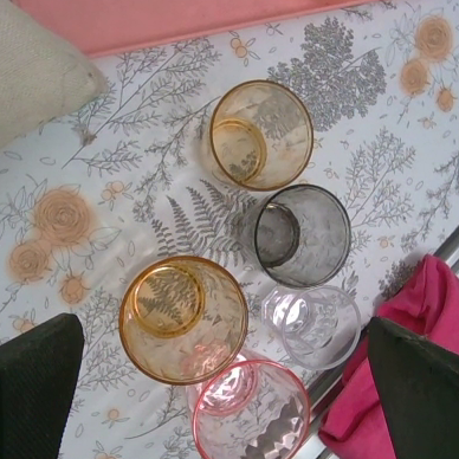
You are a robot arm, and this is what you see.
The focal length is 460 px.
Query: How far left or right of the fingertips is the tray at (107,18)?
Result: Left 9.0 cm
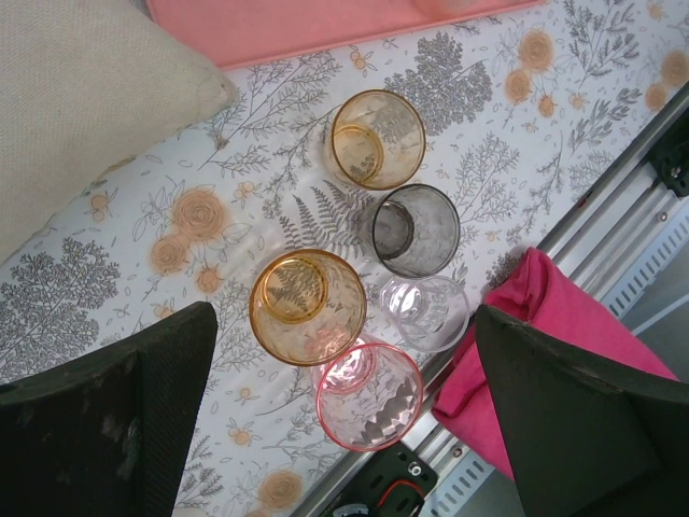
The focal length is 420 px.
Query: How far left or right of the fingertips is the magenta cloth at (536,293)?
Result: Right 18.2 cm
